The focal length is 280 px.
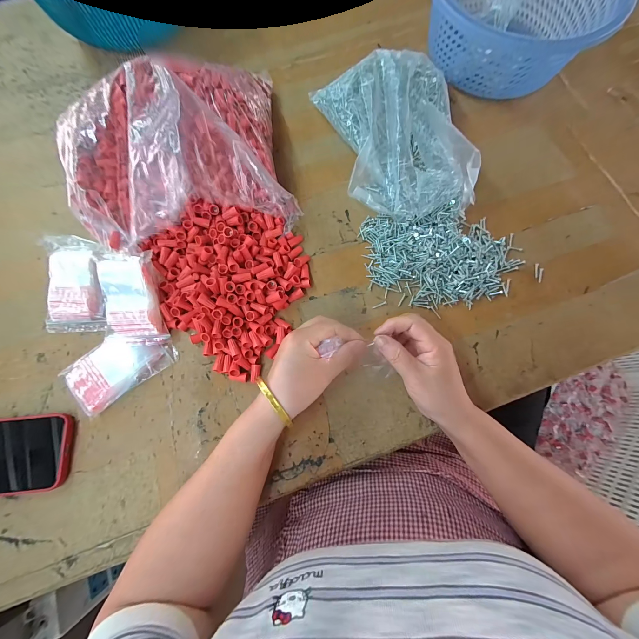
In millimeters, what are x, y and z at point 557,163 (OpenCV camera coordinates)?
(359, -235, 423)

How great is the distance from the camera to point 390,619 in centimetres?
17.5

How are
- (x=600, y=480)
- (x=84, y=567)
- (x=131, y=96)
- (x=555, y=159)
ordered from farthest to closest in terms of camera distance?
(x=600, y=480), (x=555, y=159), (x=131, y=96), (x=84, y=567)

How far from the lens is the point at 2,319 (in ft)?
1.141

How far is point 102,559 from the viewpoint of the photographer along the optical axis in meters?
0.301

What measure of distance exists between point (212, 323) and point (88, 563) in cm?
28.5

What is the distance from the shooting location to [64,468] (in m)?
0.317

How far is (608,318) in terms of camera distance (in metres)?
0.361

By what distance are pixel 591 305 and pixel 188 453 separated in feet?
1.773

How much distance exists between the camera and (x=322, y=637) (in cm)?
16.9

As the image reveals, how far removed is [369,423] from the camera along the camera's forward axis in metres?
0.335

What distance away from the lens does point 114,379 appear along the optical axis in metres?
0.333

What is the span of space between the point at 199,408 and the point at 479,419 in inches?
12.25

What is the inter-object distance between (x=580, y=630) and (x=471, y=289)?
12.01 inches

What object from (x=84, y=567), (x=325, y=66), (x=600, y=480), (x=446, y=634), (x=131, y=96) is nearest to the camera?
(x=446, y=634)

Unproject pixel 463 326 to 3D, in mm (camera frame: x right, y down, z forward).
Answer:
(187, 9, 365)

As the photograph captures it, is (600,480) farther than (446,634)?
Yes

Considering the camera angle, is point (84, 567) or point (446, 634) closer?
point (446, 634)

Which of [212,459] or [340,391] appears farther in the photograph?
[340,391]

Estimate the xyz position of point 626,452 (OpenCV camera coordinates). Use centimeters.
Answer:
(97.1, 42.0, 88.8)

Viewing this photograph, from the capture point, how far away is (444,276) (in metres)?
0.371

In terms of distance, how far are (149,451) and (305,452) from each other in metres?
0.182

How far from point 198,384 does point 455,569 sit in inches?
11.87
